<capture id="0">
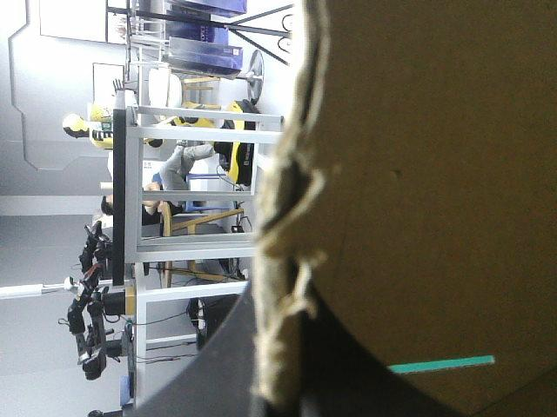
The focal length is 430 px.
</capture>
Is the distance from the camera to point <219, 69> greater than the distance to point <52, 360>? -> no
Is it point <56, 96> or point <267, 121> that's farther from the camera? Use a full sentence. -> Between point <267, 121> and point <56, 96>, the one that lies farther from the camera is point <56, 96>.
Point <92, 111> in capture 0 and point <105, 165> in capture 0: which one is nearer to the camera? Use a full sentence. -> Point <92, 111> in capture 0 and point <105, 165> in capture 0 differ in depth, and the closer of them is point <92, 111> in capture 0.
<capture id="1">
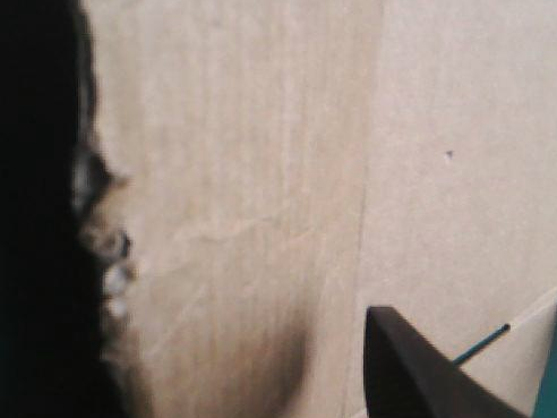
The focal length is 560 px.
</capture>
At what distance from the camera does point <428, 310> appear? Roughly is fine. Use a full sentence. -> The camera is separated from point <428, 310> by 0.2 meters.
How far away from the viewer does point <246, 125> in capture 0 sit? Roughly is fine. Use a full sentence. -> Point <246, 125> in capture 0 sits 3.0 meters from the camera.
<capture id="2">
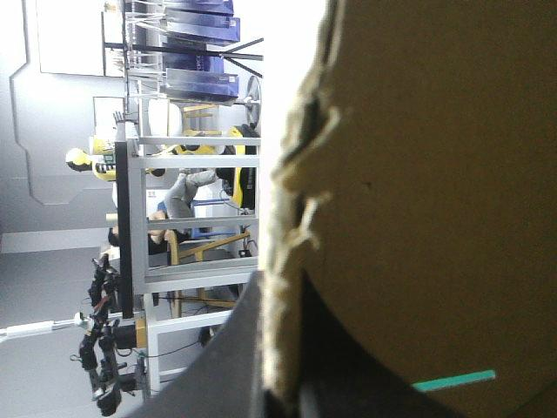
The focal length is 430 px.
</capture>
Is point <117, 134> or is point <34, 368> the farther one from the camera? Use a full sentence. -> Checking point <117, 134> against point <34, 368>, the farther from the camera turns out to be point <34, 368>.
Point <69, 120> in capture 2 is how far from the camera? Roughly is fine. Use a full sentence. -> Relative to the camera, point <69, 120> in capture 2 sits at a depth of 4.1 meters.
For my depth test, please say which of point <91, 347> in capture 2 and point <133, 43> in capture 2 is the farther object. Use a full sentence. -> Measured from the camera, the farther of point <91, 347> in capture 2 and point <133, 43> in capture 2 is point <133, 43> in capture 2.
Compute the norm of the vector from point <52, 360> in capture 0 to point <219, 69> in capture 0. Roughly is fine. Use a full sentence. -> In the real scene, point <52, 360> in capture 0 and point <219, 69> in capture 0 are separated by 2.1 meters, point to point.
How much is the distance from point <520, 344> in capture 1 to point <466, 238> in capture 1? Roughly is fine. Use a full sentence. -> A straight line from point <520, 344> in capture 1 to point <466, 238> in capture 1 would be 0.1 meters long.
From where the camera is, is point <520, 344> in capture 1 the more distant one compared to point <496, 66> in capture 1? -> yes
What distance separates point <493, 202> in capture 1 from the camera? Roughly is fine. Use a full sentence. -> The camera's distance to point <493, 202> in capture 1 comes out to 0.2 meters.
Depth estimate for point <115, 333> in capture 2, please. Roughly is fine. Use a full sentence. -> The z-distance from the camera to point <115, 333> in capture 2 is 1.8 meters.
